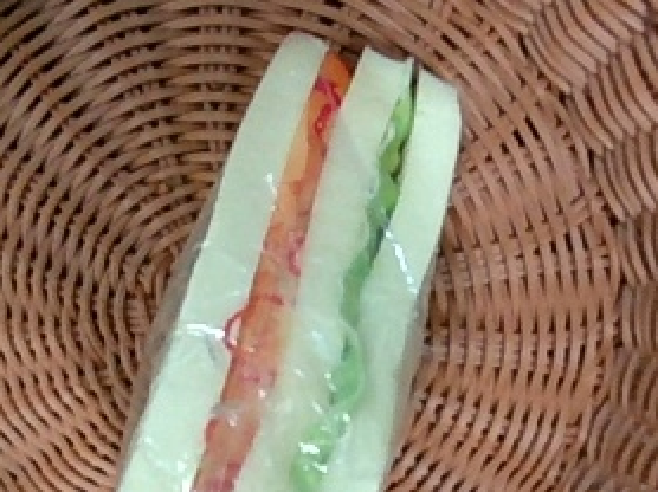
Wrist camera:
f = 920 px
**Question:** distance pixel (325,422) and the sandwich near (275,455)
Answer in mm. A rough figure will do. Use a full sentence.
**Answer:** The Euclidean distance from pixel (325,422) to the sandwich near (275,455) measures 12 mm.

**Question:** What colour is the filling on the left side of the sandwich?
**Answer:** The filling on the left side is orange with some red.

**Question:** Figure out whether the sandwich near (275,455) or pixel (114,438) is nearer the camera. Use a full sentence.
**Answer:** Of pixel (114,438) and the sandwich near (275,455), the shallower in depth is the sandwich near (275,455).

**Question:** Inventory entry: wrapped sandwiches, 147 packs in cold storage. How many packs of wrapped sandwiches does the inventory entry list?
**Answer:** The inventory entry lists 147 packs.

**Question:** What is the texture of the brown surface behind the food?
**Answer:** A woven pattern

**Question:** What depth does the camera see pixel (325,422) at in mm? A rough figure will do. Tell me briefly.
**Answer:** The image puts pixel (325,422) at a depth of 176 mm.

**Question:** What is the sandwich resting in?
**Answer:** It is resting in a brown wicker basket.

